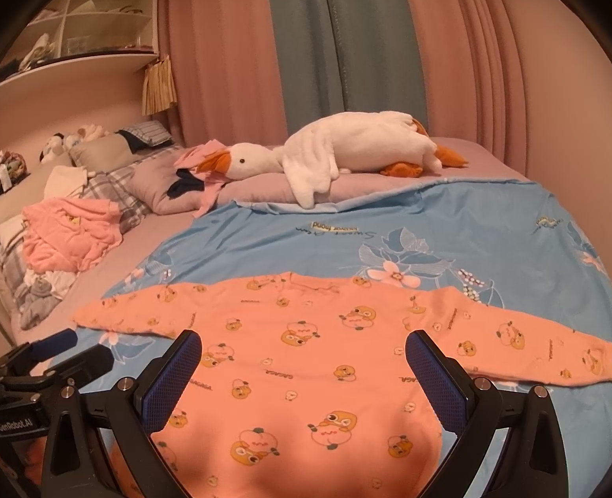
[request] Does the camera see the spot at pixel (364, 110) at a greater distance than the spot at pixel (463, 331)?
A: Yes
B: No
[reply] A
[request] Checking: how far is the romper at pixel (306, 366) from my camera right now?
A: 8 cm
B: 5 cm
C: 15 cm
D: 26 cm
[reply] D
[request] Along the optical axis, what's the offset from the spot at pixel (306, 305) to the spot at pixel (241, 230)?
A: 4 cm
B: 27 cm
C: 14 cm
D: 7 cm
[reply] B
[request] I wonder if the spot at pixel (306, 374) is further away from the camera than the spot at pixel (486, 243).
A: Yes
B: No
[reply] B
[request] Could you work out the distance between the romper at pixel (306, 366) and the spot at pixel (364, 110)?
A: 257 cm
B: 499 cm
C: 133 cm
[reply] C
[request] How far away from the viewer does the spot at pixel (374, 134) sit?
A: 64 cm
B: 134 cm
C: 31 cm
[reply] A
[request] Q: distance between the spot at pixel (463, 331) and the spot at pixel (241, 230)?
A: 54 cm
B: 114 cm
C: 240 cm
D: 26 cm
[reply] A
